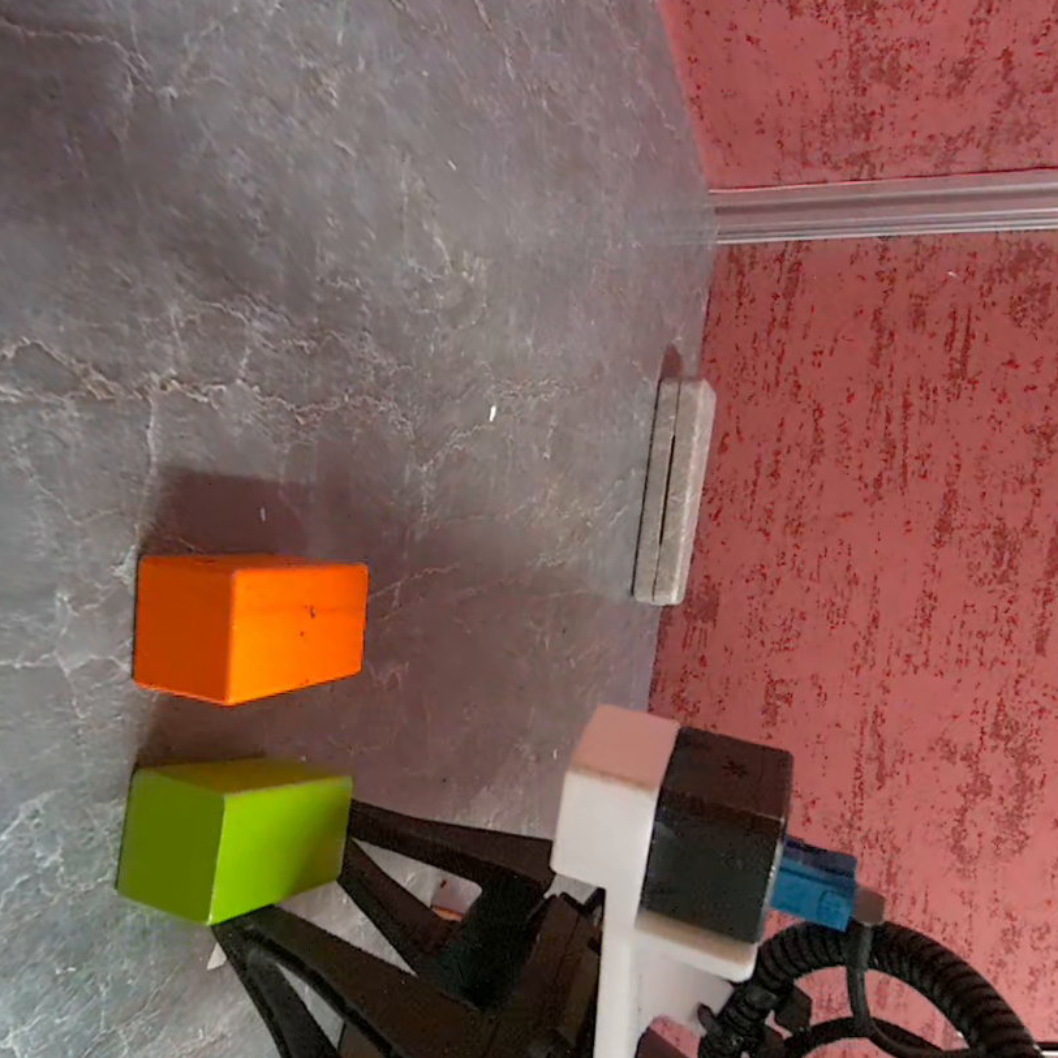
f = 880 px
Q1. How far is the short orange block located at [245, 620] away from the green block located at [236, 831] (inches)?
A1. 1.9 inches

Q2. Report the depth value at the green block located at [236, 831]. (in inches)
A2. 8.3 inches

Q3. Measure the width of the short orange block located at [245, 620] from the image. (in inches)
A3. 1.2 inches

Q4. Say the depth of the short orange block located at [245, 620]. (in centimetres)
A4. 20.1 centimetres

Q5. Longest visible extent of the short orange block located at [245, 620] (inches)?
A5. 2.4 inches

